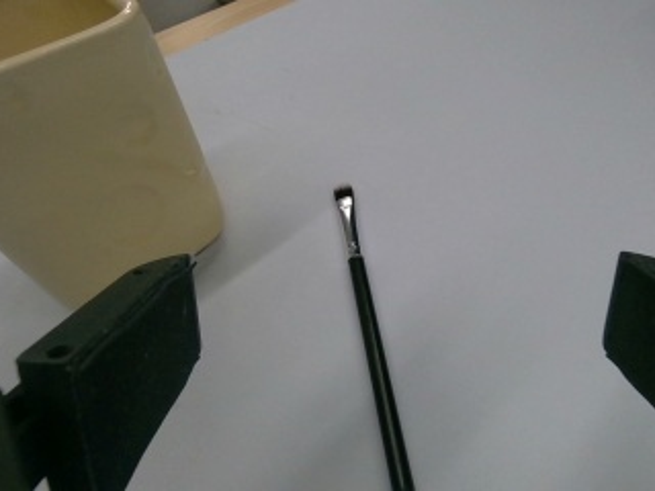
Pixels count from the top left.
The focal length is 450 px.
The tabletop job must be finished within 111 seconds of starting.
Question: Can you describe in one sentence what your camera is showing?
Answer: A thin black brush lies on a pale surface beside a cream-coloured cup, with dark gripper fingers at the left and right edges.

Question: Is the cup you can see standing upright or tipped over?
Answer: Standing upright

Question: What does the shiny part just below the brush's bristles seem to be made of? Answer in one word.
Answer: Metal

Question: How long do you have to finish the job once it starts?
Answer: I have 111 seconds to finish it.

Question: Where along the depth axis is the brush located at (369, 316), counting from the camera? Use metres. Just the number.
Answer: 0.187

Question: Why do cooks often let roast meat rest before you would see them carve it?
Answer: Resting helps the meat hold on to its juices when it is cut.

